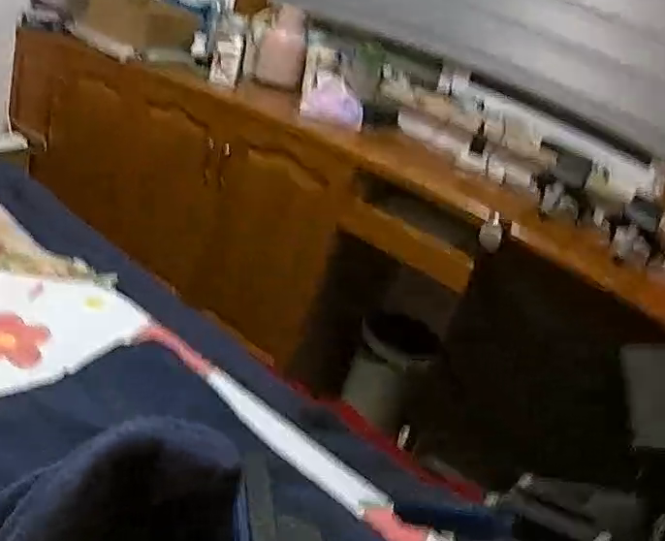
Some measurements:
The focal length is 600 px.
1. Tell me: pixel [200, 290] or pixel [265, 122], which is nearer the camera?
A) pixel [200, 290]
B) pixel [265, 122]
B)
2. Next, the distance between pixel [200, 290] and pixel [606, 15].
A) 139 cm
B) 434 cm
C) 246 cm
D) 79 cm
A)
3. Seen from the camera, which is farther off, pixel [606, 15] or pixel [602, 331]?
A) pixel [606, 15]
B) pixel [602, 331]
A)
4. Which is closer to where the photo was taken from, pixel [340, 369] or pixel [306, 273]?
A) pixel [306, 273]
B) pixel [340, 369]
A)
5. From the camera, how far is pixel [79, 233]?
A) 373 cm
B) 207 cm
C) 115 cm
C)
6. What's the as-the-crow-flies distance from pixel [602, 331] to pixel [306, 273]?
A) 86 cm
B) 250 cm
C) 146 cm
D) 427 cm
A)
